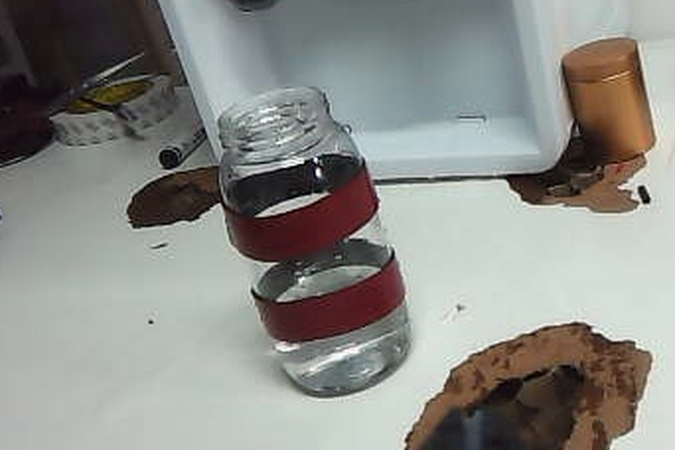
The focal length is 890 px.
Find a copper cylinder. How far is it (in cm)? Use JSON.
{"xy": [599, 70], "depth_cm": 53.0}
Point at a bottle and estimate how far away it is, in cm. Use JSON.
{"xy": [297, 188], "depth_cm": 36.0}
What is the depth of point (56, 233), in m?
0.65
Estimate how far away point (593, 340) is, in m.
0.39
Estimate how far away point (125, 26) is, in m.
1.97
